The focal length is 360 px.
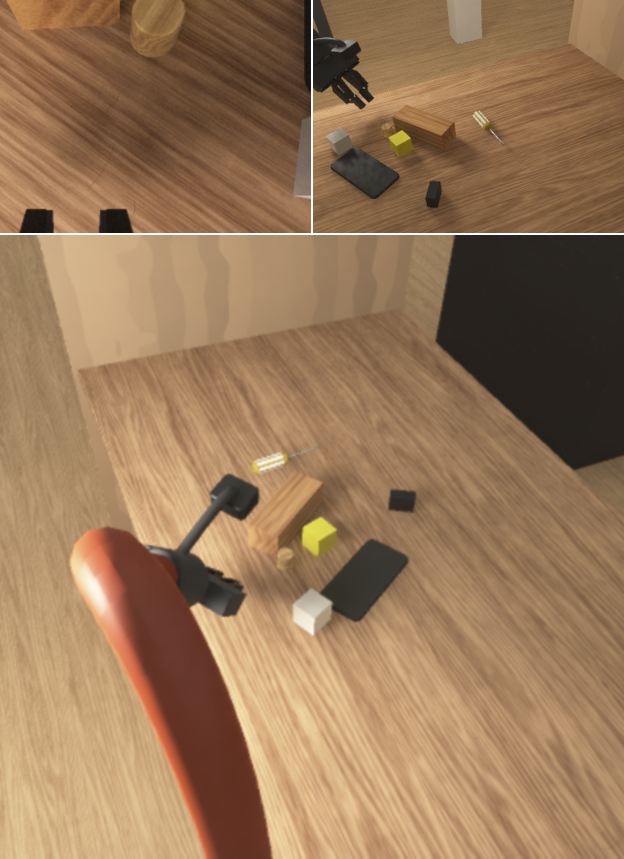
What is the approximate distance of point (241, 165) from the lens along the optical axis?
7.23 inches

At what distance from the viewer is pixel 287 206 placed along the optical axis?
0.596 ft

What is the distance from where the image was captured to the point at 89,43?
189 millimetres

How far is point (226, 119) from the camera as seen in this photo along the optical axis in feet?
0.617

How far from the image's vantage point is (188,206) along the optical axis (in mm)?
176

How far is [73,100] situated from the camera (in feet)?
0.596

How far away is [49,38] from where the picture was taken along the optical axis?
7.39 inches

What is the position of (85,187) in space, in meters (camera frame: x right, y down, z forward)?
(-0.035, 0.035, 0.172)

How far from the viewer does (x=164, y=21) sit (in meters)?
0.168

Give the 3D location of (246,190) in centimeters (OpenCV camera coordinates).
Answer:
(4.2, 3.6, 18.1)

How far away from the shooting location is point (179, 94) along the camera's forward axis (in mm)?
188
